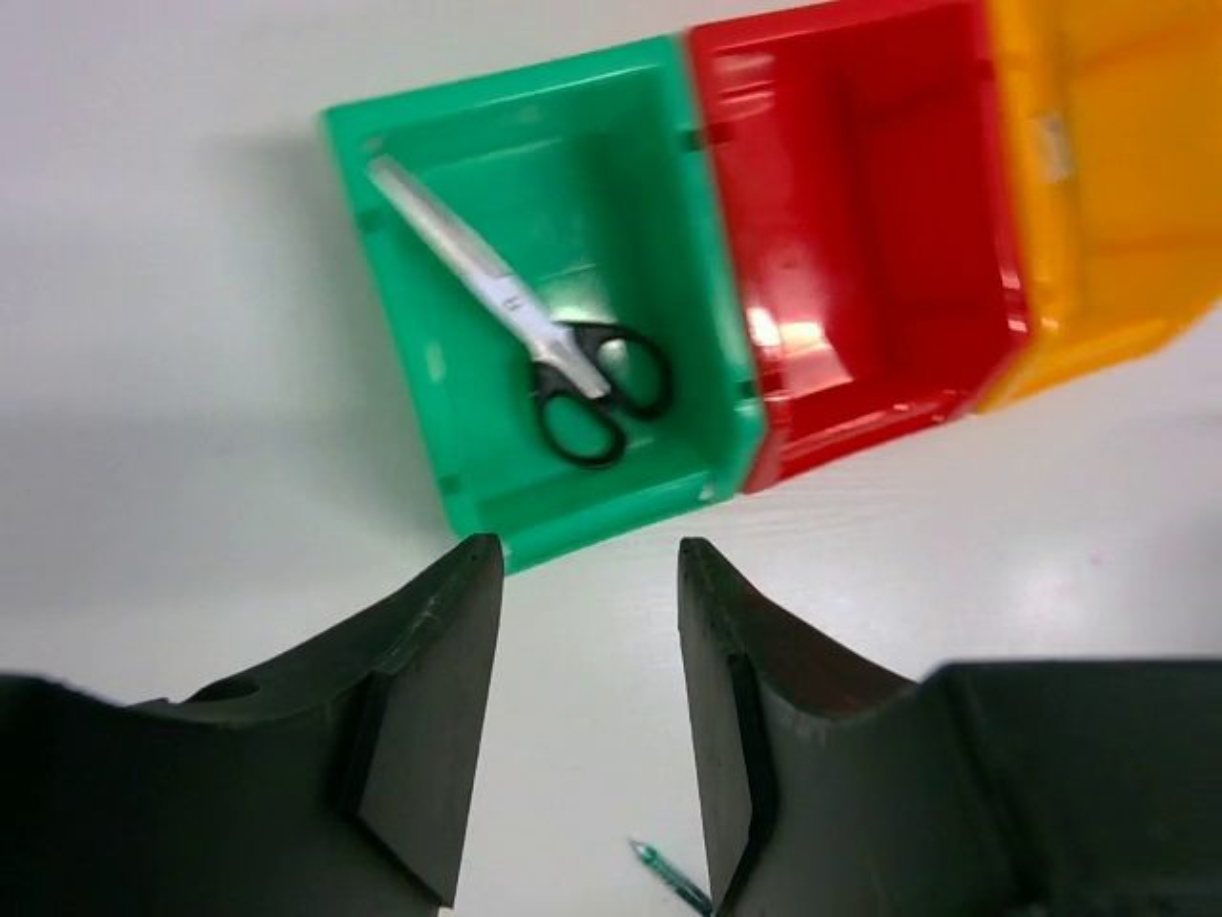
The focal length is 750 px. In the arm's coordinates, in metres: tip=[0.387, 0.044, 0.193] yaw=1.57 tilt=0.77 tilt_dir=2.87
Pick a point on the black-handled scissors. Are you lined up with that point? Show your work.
Black-handled scissors: at (575, 354)
Where the gripper would land if lowered vertically: (500, 444)
Offset right in the image ~ 0.031 m
Offset up in the image ~ 0.039 m
Image right, in the arm's axes = (cos(yaw), sin(yaw)) = (cos(1.57), sin(1.57)) = (0.001, 1.000)
Image up, in the arm's axes = (-sin(yaw), cos(yaw)) = (-1.000, 0.001)
Move = offset right * image right + offset up * image up = 0.031 * (0.001, 1.000) + 0.039 * (-1.000, 0.001) = (-0.039, 0.031) m
Target = tip + move = (0.387, 0.044) + (-0.039, 0.031) = (0.348, 0.075) m
Distance to move = sqrt((-0.039)**2 + 0.031**2) = 0.050 m
Lined up (within 0.02 m)? 0.050 >= 0.02, so no
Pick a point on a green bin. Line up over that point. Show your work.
Green bin: at (569, 161)
Where the gripper would land if lowered vertically: (500, 444)
Offset right in the image ~ 0.032 m
Offset up in the image ~ 0.119 m
Image right, in the arm's axes = (cos(yaw), sin(yaw)) = (cos(1.57), sin(1.57)) = (0.001, 1.000)
Image up, in the arm's axes = (-sin(yaw), cos(yaw)) = (-1.000, 0.001)
Move = offset right * image right + offset up * image up = 0.032 * (0.001, 1.000) + 0.119 * (-1.000, 0.001) = (-0.119, 0.032) m
Target = tip + move = (0.387, 0.044) + (-0.119, 0.032) = (0.268, 0.076) m
Distance to move = sqrt((-0.119)**2 + 0.032**2) = 0.123 m
Lined up to begin with (within 0.02 m)? 0.123 >= 0.02, so no
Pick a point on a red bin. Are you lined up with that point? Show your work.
Red bin: at (854, 119)
Where the gripper would land if lowered vertically: (500, 444)
Offset right in the image ~ 0.161 m
Offset up in the image ~ 0.142 m
Image right, in the arm's axes = (cos(yaw), sin(yaw)) = (cos(1.57), sin(1.57)) = (0.001, 1.000)
Image up, in the arm's axes = (-sin(yaw), cos(yaw)) = (-1.000, 0.001)
Move = offset right * image right + offset up * image up = 0.161 * (0.001, 1.000) + 0.142 * (-1.000, 0.001) = (-0.142, 0.161) m
Target = tip + move = (0.387, 0.044) + (-0.142, 0.161) = (0.245, 0.205) m
Distance to move = sqrt((-0.142)**2 + 0.161**2) = 0.215 m
Lined up (within 0.02 m)? 0.215 >= 0.02, so no
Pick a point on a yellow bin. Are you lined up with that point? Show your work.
Yellow bin: at (1110, 81)
Where the gripper would land if lowered vertically: (500, 444)
Offset right in the image ~ 0.284 m
Offset up in the image ~ 0.162 m
Image right, in the arm's axes = (cos(yaw), sin(yaw)) = (cos(1.57), sin(1.57)) = (0.001, 1.000)
Image up, in the arm's axes = (-sin(yaw), cos(yaw)) = (-1.000, 0.001)
Move = offset right * image right + offset up * image up = 0.284 * (0.001, 1.000) + 0.162 * (-1.000, 0.001) = (-0.162, 0.284) m
Target = tip + move = (0.387, 0.044) + (-0.162, 0.284) = (0.225, 0.328) m
Distance to move = sqrt((-0.162)**2 + 0.284**2) = 0.327 m
Lined up (within 0.02 m)? 0.327 >= 0.02, so no
